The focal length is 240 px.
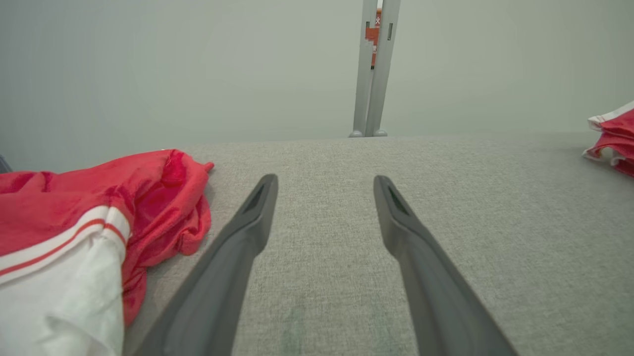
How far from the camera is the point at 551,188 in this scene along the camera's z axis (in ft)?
0.779

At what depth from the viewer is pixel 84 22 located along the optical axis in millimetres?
469

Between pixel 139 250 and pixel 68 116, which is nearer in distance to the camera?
pixel 139 250

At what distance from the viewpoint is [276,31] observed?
517 mm

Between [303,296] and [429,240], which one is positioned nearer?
[429,240]

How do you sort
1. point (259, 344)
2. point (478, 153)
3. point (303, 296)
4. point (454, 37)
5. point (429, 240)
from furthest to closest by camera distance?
1. point (454, 37)
2. point (478, 153)
3. point (303, 296)
4. point (259, 344)
5. point (429, 240)

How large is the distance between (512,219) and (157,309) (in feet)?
0.902

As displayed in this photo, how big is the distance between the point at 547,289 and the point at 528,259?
24mm

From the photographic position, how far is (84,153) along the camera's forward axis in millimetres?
622

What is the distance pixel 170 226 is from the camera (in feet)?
0.534

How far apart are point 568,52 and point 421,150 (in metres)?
0.645

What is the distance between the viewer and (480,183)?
24.5cm

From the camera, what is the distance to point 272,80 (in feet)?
1.872

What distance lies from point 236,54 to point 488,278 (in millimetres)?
580

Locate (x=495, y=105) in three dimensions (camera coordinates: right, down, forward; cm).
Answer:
(49.3, -17.9, 65.7)

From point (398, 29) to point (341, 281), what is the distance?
0.568 metres

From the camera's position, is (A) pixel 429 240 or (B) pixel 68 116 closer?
(A) pixel 429 240

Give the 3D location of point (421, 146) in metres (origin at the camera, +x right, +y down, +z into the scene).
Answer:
(0.141, -0.032, 0.327)

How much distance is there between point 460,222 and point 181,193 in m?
0.226

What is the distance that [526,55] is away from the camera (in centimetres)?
58.7

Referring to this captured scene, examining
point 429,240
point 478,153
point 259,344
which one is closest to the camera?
point 429,240

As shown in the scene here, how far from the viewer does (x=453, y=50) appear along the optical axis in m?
0.568

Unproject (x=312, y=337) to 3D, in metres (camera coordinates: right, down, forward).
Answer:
(-0.003, 0.093, 0.132)
